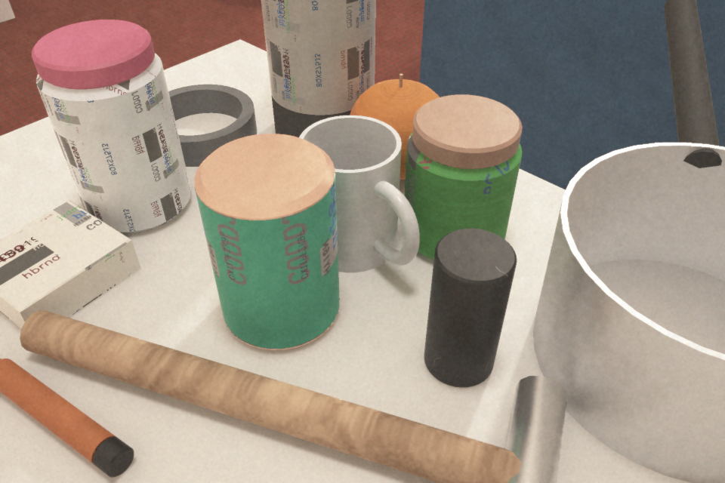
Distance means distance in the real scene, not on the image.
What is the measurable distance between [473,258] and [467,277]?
14 mm

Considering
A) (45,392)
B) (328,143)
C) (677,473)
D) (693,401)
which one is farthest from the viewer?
(328,143)

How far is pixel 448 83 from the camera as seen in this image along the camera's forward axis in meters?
0.985

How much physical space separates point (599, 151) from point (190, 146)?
1.907ft

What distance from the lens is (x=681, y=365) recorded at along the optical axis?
10.71 inches

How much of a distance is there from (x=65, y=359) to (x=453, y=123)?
0.877 feet

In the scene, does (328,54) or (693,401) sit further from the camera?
(328,54)

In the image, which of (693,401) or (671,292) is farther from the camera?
(671,292)

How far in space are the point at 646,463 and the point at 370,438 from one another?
0.466 ft

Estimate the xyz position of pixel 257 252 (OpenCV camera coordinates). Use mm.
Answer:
(-54, 6, 323)

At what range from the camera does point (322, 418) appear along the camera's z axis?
12.57 inches

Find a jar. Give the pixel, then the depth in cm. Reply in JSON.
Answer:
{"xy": [114, 121], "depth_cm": 39.6}

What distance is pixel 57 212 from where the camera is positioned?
436mm

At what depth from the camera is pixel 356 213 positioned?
1.301 feet

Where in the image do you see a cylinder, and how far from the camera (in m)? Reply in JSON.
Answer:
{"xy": [467, 305], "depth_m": 0.314}

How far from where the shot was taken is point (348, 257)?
1.382ft

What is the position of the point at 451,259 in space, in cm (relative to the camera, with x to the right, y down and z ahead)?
(4.4, 0.9, 31.5)

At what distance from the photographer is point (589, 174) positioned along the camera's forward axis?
0.362 metres

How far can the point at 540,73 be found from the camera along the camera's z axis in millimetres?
865
